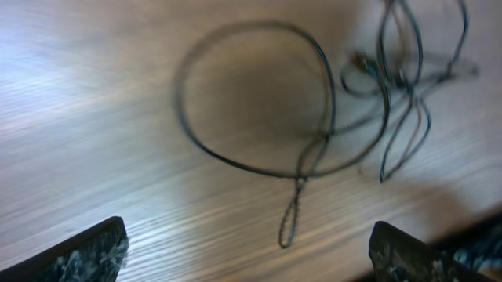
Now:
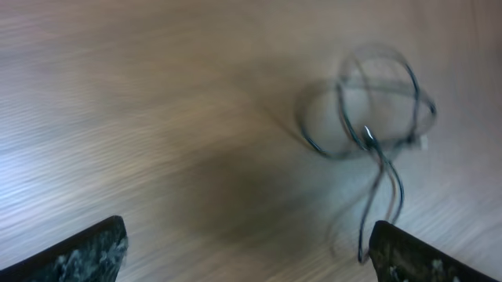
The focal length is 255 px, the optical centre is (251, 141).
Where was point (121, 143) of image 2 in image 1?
[171, 55]
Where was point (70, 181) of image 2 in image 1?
[132, 85]
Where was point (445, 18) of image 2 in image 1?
out of view
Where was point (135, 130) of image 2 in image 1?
[183, 43]
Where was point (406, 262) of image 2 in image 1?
on the gripper
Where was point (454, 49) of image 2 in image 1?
out of view
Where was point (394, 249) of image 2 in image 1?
on the gripper
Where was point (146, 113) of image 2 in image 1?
[192, 28]
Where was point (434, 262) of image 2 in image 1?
on the gripper
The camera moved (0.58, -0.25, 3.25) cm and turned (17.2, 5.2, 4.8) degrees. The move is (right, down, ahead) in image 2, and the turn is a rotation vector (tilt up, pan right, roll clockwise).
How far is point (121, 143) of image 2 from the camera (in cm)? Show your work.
In image 1: (171, 55)
Lens distortion: small
Corrected for the turn = (171, 55) rotated by (-17.2, -5.2, -4.8) degrees = (146, 141)
Parallax in x = 146 - 121 = 25 px
Pixels from centre = 146 - 251 = -105 px
Depth = (focal length · move right - pixels from centre · move ahead) / parallax = (255 · 0.58 - (-105) · 3.25) / 25 = (147.9 - (-341.25)) / 25 = 489.15 / 25 = 19.6 cm
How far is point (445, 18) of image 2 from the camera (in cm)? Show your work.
In image 1: out of view, so can't triangulate
Estimated depth ≈ 32.4 cm
